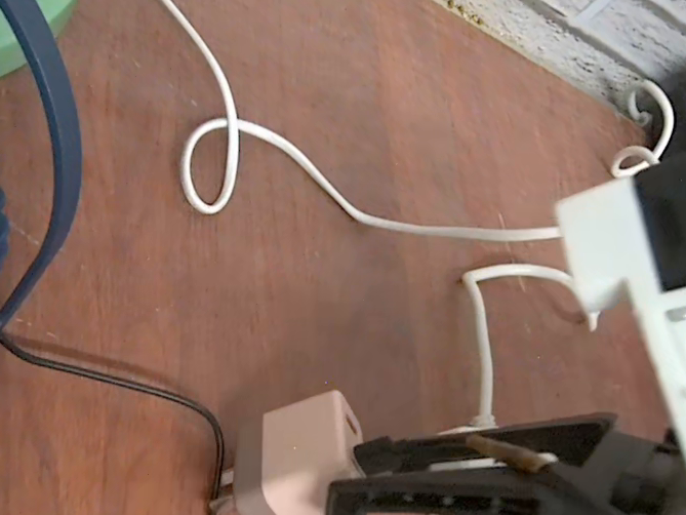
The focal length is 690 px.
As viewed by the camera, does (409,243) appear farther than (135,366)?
Yes

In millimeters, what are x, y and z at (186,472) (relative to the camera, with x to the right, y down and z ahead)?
(-62, 79, 255)

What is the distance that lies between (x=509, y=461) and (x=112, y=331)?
15.2 centimetres

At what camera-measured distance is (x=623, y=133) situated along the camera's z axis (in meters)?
0.609

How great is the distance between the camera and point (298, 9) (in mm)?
417

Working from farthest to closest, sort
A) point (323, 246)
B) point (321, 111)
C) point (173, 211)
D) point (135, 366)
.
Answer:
point (321, 111)
point (323, 246)
point (173, 211)
point (135, 366)

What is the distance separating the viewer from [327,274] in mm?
343

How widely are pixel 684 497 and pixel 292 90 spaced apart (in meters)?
0.271

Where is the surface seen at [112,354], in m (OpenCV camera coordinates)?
(-0.090, 0.036, 0.256)

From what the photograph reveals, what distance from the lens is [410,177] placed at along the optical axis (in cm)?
41.6

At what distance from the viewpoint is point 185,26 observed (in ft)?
1.145

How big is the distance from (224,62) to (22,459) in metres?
0.213

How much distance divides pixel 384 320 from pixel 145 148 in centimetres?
14.1

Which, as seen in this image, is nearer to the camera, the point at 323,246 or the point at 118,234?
the point at 118,234

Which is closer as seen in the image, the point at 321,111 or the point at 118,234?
the point at 118,234

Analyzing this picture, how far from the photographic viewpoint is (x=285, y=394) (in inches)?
11.75

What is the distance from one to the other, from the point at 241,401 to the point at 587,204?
0.525 ft

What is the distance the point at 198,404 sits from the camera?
26.9 cm

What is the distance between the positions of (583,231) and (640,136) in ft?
1.613

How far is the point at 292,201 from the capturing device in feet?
1.144

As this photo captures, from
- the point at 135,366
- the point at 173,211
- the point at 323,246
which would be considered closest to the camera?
the point at 135,366

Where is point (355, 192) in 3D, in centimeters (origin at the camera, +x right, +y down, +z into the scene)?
(0.4, -3.0, 38.0)

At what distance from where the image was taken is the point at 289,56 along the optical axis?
39.3 cm
